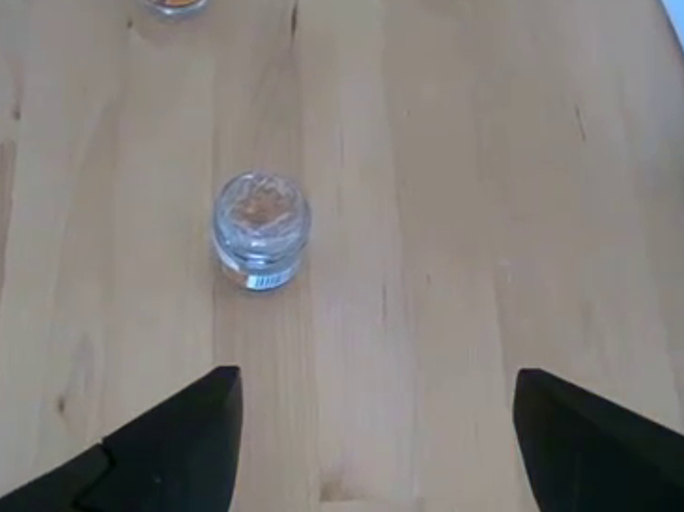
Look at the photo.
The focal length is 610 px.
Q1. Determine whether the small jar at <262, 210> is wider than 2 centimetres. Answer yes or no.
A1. yes

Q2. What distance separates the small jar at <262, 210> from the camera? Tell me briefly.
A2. Depth: 24.3 centimetres.

